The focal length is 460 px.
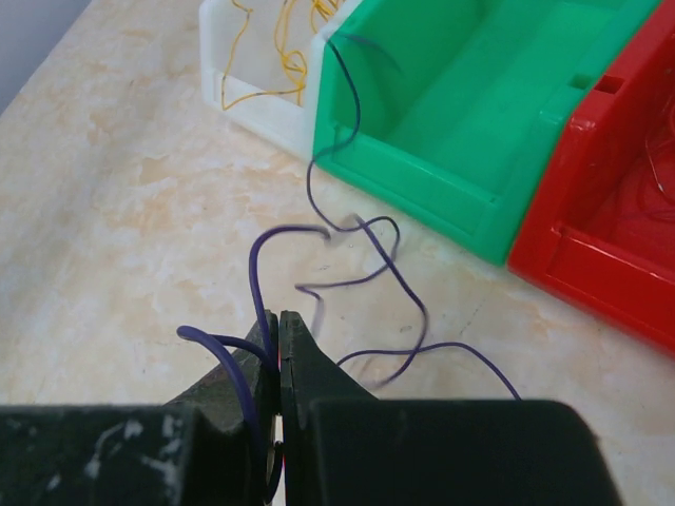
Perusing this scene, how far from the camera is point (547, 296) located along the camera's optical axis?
0.218 meters

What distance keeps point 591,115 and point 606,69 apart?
22 millimetres

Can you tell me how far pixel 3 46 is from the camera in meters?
0.539

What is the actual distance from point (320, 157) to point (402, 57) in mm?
72

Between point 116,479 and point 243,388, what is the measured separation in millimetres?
53

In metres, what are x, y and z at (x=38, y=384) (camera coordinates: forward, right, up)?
(0.311, -0.218, -0.096)

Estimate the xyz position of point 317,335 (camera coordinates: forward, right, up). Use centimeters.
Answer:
(25.0, -1.1, -4.5)

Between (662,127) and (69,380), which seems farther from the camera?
(69,380)

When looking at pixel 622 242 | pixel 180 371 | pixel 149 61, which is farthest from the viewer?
pixel 149 61

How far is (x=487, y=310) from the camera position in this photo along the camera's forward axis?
225 mm

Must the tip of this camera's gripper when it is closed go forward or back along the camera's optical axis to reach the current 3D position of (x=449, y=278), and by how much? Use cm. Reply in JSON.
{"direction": "forward", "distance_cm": 9.0}

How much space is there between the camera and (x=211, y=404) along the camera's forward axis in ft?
0.239

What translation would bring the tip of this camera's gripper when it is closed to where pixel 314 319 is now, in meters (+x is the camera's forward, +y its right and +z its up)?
(0.107, 0.005, -0.016)

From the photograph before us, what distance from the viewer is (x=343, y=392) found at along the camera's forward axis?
8.1cm

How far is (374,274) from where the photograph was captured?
0.833 feet

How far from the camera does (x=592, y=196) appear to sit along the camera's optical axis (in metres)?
0.197

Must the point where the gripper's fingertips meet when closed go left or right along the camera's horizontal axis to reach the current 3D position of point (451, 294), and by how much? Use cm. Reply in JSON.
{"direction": "right", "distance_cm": 7.5}

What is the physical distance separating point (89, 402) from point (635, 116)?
0.332 m

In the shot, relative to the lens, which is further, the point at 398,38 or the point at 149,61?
the point at 149,61

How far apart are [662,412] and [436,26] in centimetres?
21.9

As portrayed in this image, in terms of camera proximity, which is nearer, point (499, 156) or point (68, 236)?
point (499, 156)

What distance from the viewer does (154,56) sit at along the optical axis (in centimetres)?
44.4

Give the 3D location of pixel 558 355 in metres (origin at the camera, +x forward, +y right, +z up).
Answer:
(0.206, 0.095, -0.045)

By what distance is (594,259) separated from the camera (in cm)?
17.5

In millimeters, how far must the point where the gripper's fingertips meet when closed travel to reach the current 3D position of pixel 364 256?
119

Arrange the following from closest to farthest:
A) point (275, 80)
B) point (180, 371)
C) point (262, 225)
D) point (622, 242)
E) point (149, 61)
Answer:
point (622, 242) → point (180, 371) → point (262, 225) → point (275, 80) → point (149, 61)

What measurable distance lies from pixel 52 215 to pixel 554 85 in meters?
0.406
